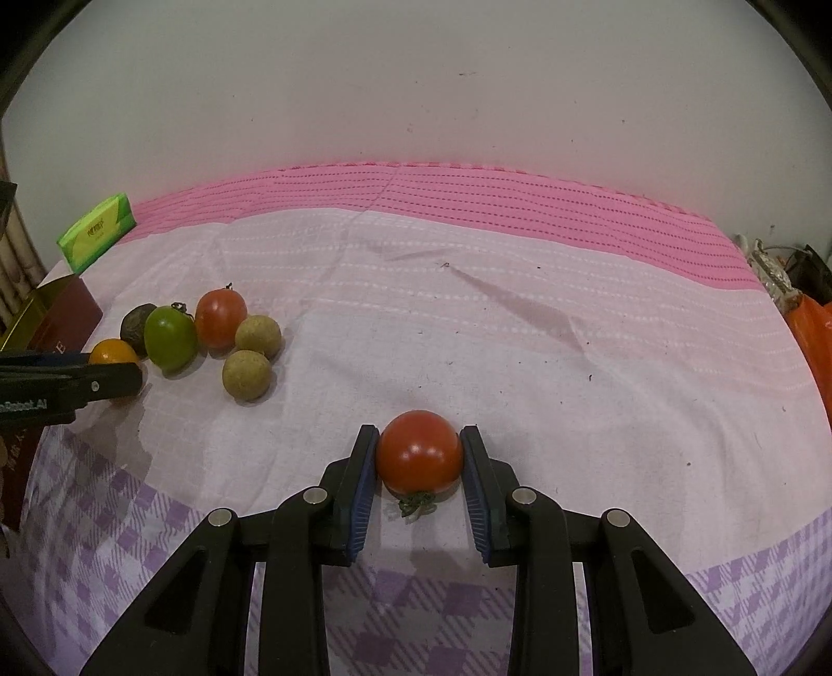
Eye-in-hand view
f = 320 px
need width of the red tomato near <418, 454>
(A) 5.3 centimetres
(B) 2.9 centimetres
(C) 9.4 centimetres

(B) 2.9 centimetres

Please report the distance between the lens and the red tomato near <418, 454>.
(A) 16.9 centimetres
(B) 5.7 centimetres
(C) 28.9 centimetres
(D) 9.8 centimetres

(D) 9.8 centimetres

